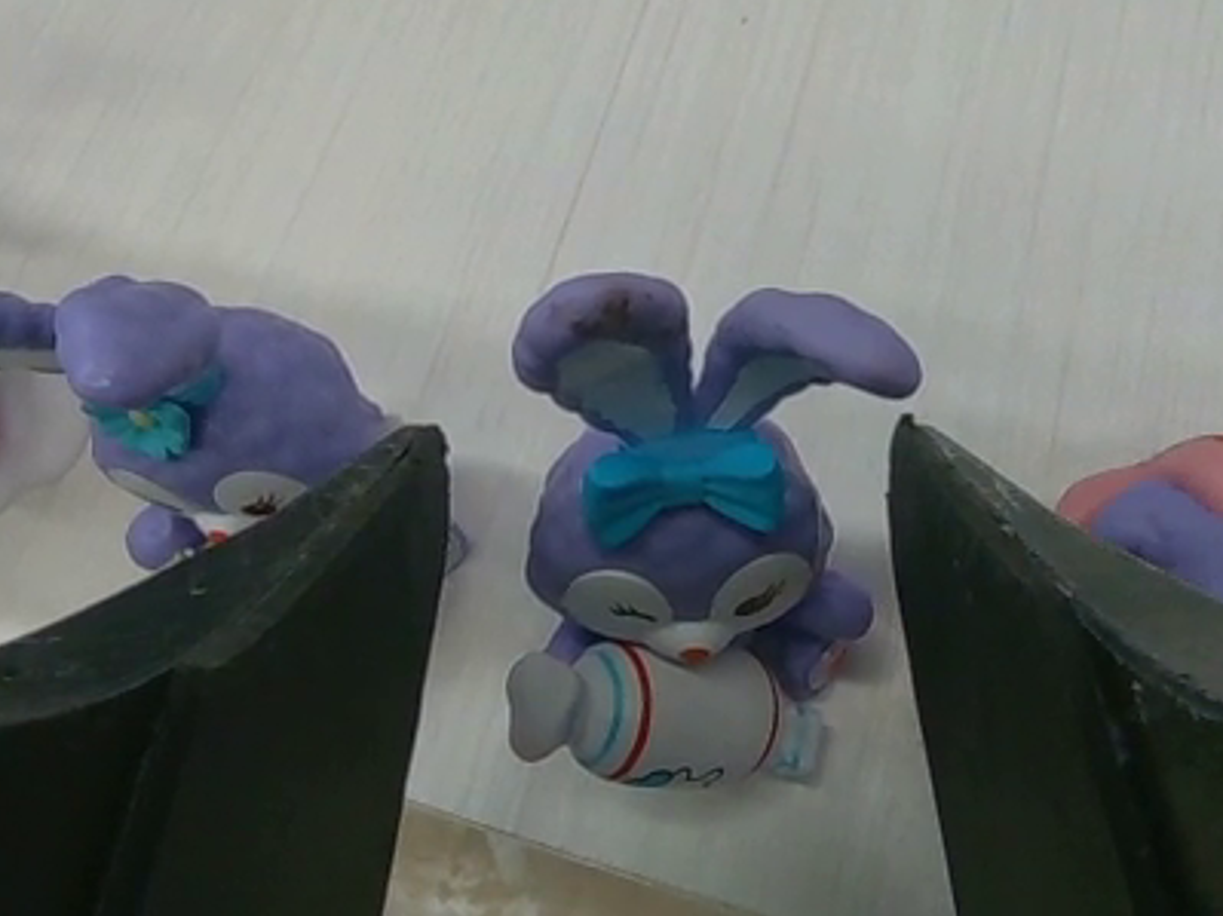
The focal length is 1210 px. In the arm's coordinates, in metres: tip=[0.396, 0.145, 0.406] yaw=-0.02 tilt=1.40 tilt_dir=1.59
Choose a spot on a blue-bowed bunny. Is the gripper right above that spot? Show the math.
Blue-bowed bunny: at (697, 525)
Going straight down, the gripper lands at: (726, 550)
Gap right in the picture ~ 0.006 m (as if seen from straight overhead; perspective puts the point's pixel left of the landing spot)
Gap up in the picture ~ -0.014 m (as if seen from straight overhead; perspective puts the point's pixel above the landing spot)
Picture right, in the arm's axes = (cos(yaw), sin(yaw)) = (cos(-0.02), sin(-0.02)) = (1.000, -0.020)
Picture up, in the arm's axes = (-sin(yaw), cos(yaw)) = (0.020, 1.000)
Move = gap right * picture right + gap up * picture up = 0.006 * (1.000, -0.020) + (-0.014) * (0.020, 1.000) = (0.006, -0.014) m
New position = tip + move = (0.396, 0.145) + (0.006, -0.014) = (0.402, 0.131) m
Distance to move = sqrt(0.006**2 + (-0.014)**2) = 0.015 m
Lined up (within 0.02 m)? 0.015 < 0.02, so yes
